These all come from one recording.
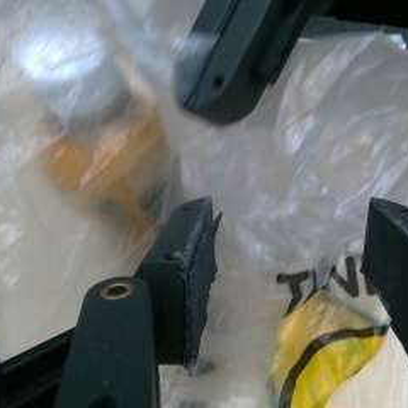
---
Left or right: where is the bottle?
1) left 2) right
1) left
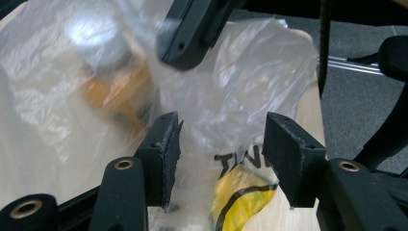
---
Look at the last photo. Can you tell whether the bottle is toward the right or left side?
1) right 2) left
2) left
